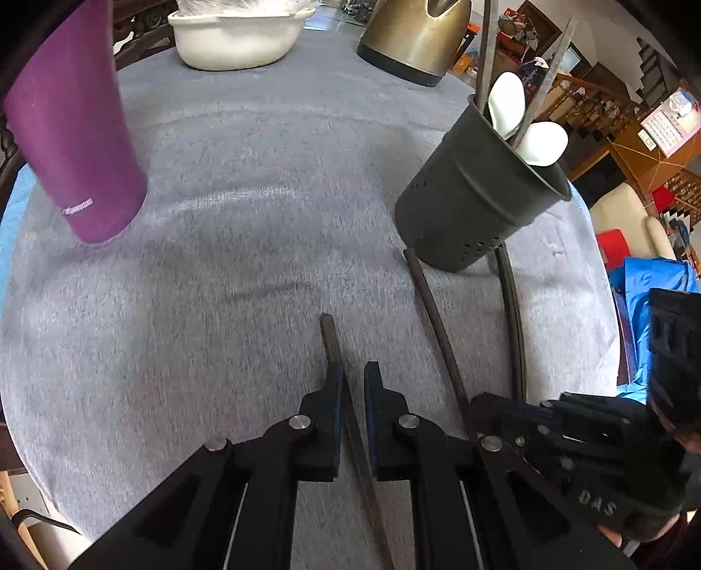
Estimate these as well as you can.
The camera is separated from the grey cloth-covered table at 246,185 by 6.4 in.
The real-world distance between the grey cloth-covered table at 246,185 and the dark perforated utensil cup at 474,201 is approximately 5.8 in.
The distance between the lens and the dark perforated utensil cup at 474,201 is 5.4 in.
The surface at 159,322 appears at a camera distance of 4.6 in.
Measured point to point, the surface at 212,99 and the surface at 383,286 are 9.6 in apart.
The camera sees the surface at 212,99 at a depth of 7.2 in.
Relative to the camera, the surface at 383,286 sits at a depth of 6.6 in.
